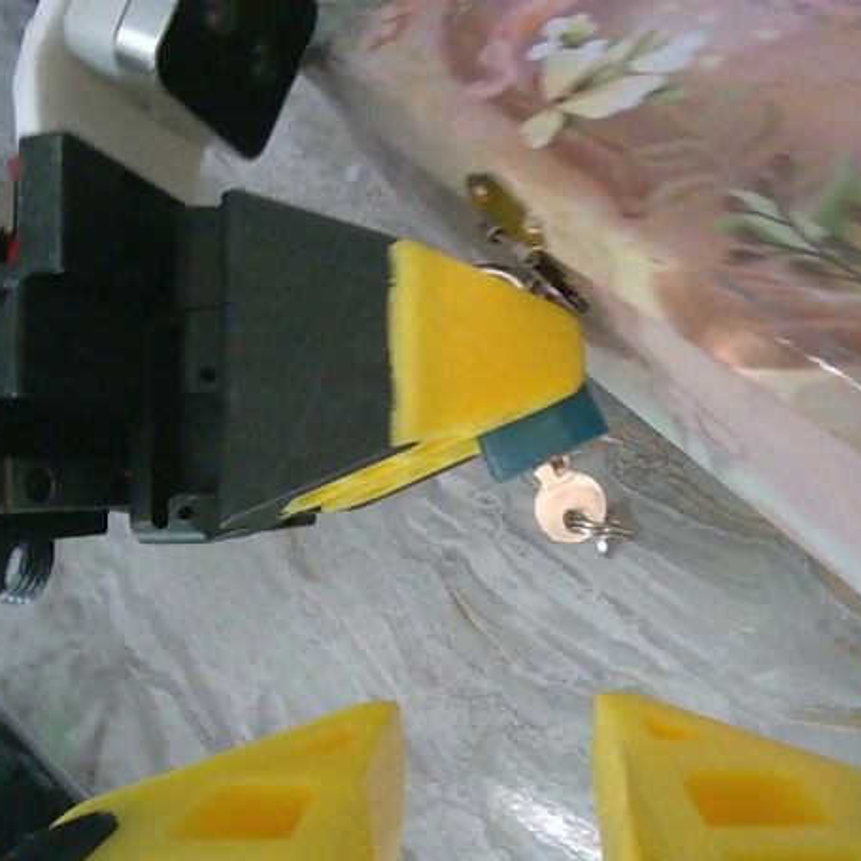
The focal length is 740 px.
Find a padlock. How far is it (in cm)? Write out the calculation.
Position in the image: (539, 437)
Edges: (485, 463), (596, 408)
Apparent size = sqrt((596 - 485)^2 + (463 - 408)^2) = 124 px
Real size ≈ 2.4 cm
Depth = focal length * real size / apparent size = 740 * 2.4 / 124 = 14.3 cm
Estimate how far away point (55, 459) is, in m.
0.125
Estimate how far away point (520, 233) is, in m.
0.132
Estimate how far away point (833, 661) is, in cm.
20.9
